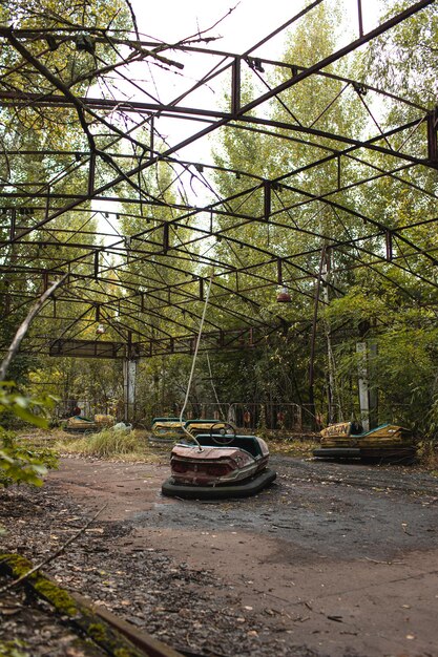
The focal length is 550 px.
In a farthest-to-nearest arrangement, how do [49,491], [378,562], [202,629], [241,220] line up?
1. [241,220]
2. [49,491]
3. [378,562]
4. [202,629]

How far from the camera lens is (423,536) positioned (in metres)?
4.65

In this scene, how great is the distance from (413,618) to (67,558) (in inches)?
84.4

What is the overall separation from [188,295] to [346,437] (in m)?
5.32

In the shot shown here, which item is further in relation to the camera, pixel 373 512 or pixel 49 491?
pixel 49 491

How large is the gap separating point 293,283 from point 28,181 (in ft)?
27.4

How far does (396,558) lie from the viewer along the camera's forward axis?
397cm

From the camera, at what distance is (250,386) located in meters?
17.2

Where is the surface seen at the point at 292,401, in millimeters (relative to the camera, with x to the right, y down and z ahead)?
(2180, 2165, 16438)

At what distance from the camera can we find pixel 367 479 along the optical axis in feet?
26.8

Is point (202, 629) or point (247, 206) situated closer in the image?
point (202, 629)

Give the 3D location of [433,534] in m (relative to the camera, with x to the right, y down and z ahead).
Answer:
(1.82, 1.76, 4.72)

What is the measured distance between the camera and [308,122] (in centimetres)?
1389

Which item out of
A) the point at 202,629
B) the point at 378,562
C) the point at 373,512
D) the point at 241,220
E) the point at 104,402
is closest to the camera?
the point at 202,629

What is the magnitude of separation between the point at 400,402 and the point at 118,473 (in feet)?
19.5

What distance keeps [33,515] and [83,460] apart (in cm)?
569

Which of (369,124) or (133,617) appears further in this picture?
(369,124)

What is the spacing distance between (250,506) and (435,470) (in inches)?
170

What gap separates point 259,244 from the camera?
57.5ft

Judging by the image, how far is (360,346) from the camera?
12406 mm

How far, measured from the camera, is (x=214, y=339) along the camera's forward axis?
57.7 ft

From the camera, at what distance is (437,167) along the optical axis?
6.82 m

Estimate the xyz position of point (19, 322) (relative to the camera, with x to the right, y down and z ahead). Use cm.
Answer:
(-482, -14, 1338)
